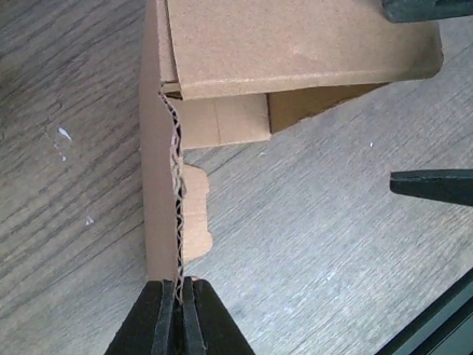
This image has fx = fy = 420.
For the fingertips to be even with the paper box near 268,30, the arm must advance 2.3 inches.
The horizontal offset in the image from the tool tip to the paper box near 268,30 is 1.1 inches to the right.
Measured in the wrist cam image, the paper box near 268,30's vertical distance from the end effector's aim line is 2.0 inches up.
